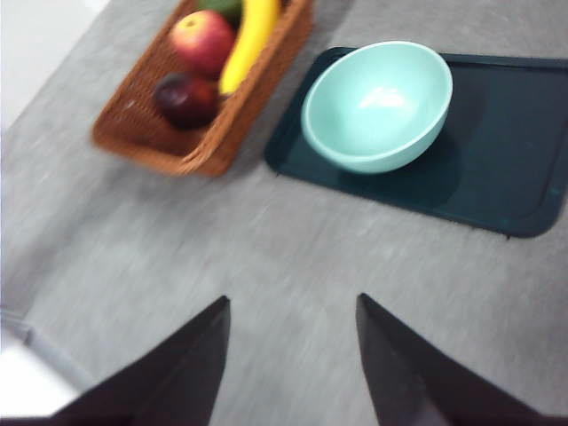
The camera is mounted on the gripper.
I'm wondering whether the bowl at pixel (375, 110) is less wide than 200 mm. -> Yes
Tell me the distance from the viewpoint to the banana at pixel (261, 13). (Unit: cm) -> About 45.3 cm
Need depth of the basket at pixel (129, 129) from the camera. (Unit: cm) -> About 49.3 cm
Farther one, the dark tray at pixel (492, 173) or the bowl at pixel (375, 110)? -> The bowl
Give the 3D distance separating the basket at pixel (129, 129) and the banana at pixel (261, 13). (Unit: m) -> About 0.209 m
